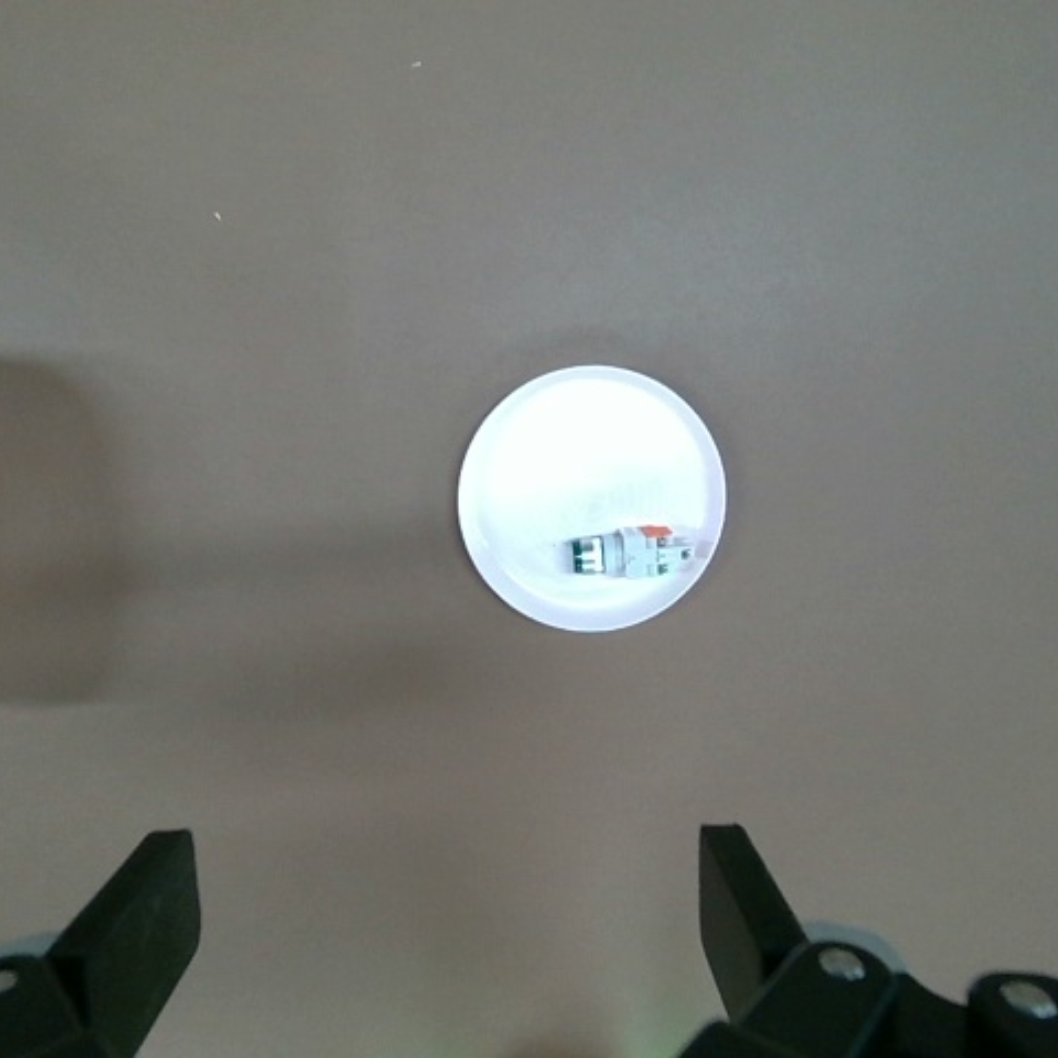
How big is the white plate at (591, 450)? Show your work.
True size: about 18.4 cm
Edges: (591, 366), (591, 631)
Size in pixels = 631 - 366 = 265 px
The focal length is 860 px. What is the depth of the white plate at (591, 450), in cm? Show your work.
Depth = focal length * true size / size in pixels = 860 * 18.4 / 265 = 59.7 cm
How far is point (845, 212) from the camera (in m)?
0.57
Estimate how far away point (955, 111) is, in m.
0.56
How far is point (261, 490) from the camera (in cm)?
60.7
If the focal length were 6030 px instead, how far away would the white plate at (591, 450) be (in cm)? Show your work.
Depth = focal length * true size / size in pixels = 6030 * 18.4 / 265 = 418.7 cm
